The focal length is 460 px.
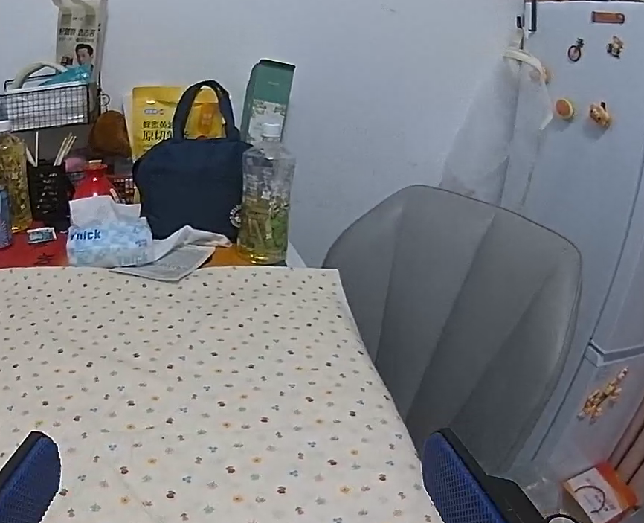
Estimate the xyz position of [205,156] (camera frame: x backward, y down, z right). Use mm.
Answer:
(-772, -187, -199)

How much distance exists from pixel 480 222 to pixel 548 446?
0.75 m

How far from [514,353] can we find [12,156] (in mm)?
956

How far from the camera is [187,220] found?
788 millimetres

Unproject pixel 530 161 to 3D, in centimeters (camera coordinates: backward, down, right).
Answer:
(-117.6, -28.5, 59.3)

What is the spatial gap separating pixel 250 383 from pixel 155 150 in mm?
496

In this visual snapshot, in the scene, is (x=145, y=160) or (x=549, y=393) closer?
(x=549, y=393)

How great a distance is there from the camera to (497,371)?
657 millimetres

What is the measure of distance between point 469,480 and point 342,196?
117.1cm

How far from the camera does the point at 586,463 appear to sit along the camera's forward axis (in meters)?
1.21

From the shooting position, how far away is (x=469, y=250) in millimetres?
766

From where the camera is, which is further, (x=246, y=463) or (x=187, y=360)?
(x=187, y=360)

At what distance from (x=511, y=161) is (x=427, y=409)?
83.4cm

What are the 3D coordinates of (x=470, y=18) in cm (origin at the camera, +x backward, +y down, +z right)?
(-113.6, -69.2, 45.0)

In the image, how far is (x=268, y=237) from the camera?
760mm

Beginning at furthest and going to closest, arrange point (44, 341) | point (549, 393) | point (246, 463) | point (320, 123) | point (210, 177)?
1. point (320, 123)
2. point (210, 177)
3. point (549, 393)
4. point (44, 341)
5. point (246, 463)

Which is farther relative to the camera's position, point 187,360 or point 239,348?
point 239,348

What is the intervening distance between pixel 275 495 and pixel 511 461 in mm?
415

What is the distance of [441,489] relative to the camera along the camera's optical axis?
10.1 cm

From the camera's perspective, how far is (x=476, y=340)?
2.326ft

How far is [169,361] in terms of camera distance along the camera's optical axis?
473 millimetres

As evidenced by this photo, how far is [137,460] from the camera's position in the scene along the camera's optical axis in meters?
0.33

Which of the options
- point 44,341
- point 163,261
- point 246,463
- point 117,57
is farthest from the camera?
point 117,57
